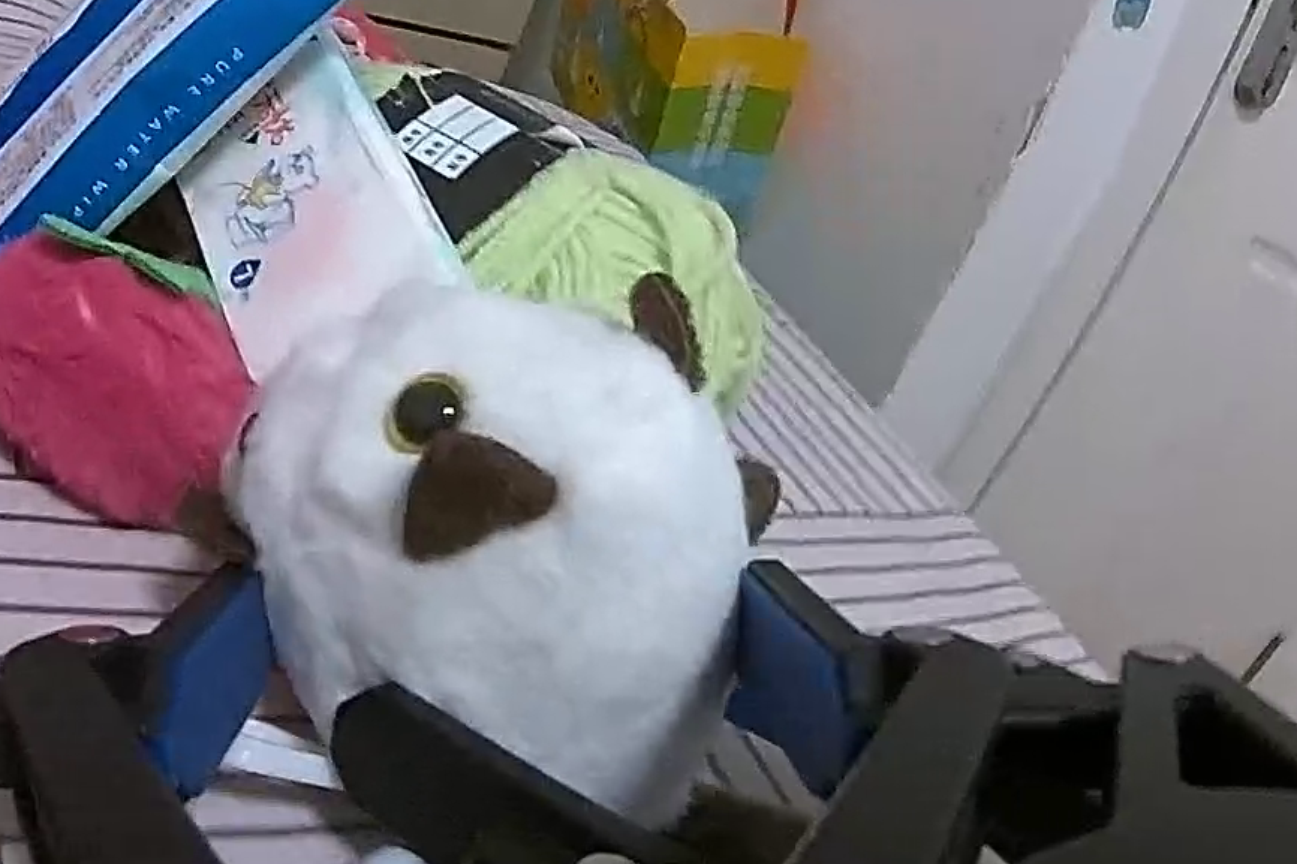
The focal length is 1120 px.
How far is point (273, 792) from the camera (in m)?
0.151
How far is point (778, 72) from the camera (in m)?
0.758
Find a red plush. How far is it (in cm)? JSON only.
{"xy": [113, 379], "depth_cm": 17.8}
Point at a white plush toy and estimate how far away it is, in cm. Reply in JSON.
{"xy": [496, 508], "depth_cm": 13.1}
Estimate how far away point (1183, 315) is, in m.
0.746
